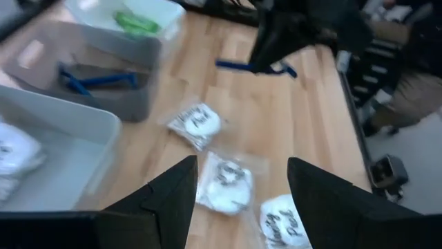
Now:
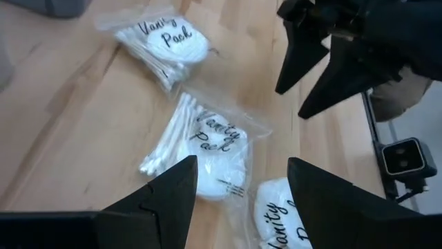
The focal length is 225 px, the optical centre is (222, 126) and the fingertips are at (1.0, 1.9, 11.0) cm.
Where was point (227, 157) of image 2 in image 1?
[238, 187]
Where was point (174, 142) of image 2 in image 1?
[205, 183]
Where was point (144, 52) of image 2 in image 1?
[184, 133]
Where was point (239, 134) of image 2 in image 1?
[244, 172]
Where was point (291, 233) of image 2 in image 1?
[283, 231]
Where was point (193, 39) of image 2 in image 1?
[210, 119]
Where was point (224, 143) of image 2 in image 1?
[235, 179]
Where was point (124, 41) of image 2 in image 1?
[173, 128]
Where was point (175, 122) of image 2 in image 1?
[205, 170]
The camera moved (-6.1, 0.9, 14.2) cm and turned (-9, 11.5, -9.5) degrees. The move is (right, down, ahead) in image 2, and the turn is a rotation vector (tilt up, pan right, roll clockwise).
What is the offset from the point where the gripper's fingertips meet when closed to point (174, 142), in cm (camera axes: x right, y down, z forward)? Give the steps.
Same point in image 1: (205, 183)
Lens distortion: small
Without the rotation = (205, 183) rotated by (9, -11.5, 9.5) degrees = (153, 141)
Shift in x = 153 - 174 = -21 px
Pixels from centre = 153 - 222 = -69 px
Depth = (focal length * move right - pixels from centre * move ahead) / shift = (225 * (-6.1) - (-69) * 14.2) / (-21) = (-1372.5 - (-979.8)) / (-21) = -392.7 / (-21) = 18.7 cm
Right of the camera = (x - centre x) * depth / focal length = (174 - 222) * 18.7 / 225 = -4.0 cm
Down from the camera = (y - centre y) * depth / focal length = (142 - 126) * 18.7 / 225 = 1.3 cm
From the fingertips = (right, down, depth) - fingertips = (-4.0, 1.3, 18.7) - (1.0, 1.9, 11.0) = (-5.0, -0.6, 7.7) cm
Between the fingers? no
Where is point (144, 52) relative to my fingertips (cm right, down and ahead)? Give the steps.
Same point in image 1: (184, 133)
Lens distortion: small
Without the rotation = (184, 133) rotated by (9, -11.5, 9.5) degrees = (137, 86)
Shift in y = 86 - 52 = 34 px
Pixels from centre = 86 - 126 = -40 px
Depth = (focal length * move down - pixels from centre * move ahead) / shift = (225 * 0.9 - (-40) * 14.2) / 34 = (202.5 - (-568)) / 34 = 770.5 / 34 = 22.7 cm
Right of the camera = (x - centre x) * depth / focal length = (144 - 222) * 22.7 / 225 = -7.9 cm
Down from the camera = (y - centre y) * depth / focal length = (52 - 126) * 22.7 / 225 = -7.5 cm
From the fingertips = (right, down, depth) - fingertips = (-7.9, -7.5, 22.7) - (1.0, 1.9, 11.0) = (-8.9, -9.4, 11.7) cm
Between the fingers? no
